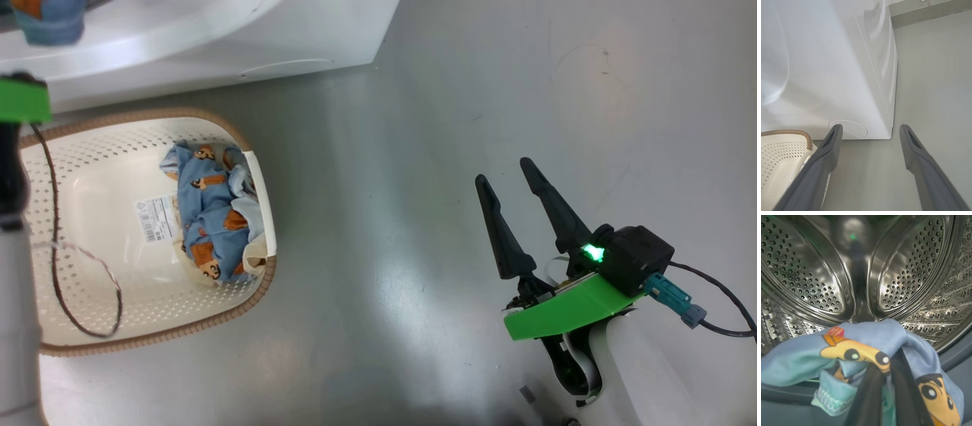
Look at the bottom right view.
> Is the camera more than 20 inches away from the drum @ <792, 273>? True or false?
false
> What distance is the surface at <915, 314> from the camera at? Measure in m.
0.427 metres
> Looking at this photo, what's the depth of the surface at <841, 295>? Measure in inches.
17.1 inches
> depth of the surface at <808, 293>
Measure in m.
0.434 metres
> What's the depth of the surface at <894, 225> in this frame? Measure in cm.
33.1 centimetres
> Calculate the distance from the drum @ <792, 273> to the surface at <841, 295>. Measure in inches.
5.2 inches
